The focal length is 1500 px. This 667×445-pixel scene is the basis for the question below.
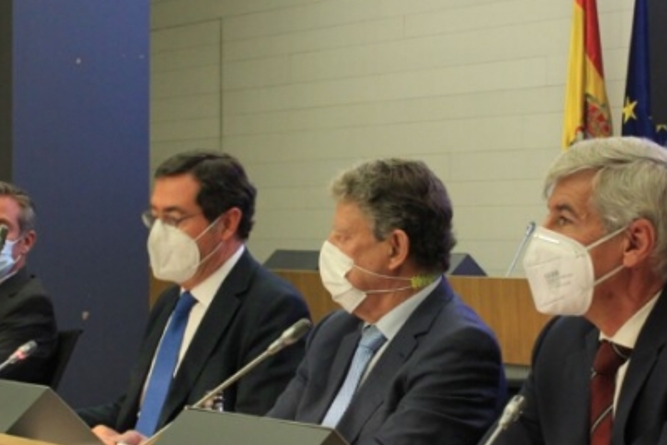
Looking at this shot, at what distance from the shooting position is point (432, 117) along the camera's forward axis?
727 centimetres

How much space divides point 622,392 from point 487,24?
5.03 metres

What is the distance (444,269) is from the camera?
2.90m

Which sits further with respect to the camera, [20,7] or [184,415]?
[20,7]

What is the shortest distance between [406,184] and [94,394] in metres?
2.54

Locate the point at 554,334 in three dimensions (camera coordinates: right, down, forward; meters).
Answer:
(0.36, 0.18, 2.40)

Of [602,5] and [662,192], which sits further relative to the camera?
[602,5]

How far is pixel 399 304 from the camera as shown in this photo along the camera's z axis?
112 inches

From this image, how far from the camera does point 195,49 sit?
887cm

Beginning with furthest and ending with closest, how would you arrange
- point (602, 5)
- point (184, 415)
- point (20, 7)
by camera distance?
1. point (602, 5)
2. point (20, 7)
3. point (184, 415)

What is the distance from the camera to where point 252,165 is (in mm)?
8432

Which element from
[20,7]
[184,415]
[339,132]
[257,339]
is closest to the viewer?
[184,415]

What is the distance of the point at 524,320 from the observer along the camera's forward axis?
15.0 ft

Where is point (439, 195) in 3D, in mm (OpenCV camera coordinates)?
(206, -52, 2909)

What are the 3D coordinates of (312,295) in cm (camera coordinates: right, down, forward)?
(-8, 28, 585)

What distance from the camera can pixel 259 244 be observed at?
27.5ft

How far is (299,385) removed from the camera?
3048 mm

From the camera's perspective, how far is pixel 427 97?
730 cm

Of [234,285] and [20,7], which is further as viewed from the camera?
[20,7]

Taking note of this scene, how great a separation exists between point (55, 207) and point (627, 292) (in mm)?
3005

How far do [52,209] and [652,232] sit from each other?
303 centimetres

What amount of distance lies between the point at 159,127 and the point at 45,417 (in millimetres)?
7055

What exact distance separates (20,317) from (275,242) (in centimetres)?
419
